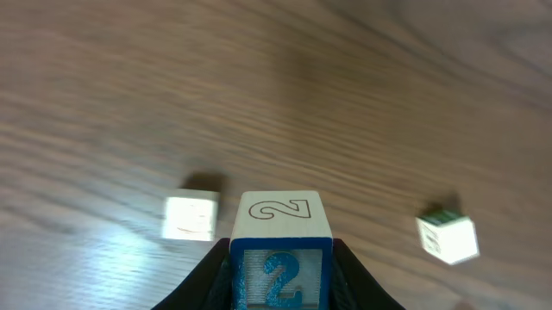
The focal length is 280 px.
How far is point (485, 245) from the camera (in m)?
0.265
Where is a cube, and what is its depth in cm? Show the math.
Position in the image: (280, 240)
Edge pixels: (229, 250), (331, 249)
Size in pixels = √((331 − 229)² + (250 − 249)²) = 102 px
True size ≈ 2.9 cm
Distance from the camera = focal length × true size ÷ size in pixels = 280 × 2.9 ÷ 102 = 8.0 cm
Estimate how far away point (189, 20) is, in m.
0.211
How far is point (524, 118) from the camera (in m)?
0.264
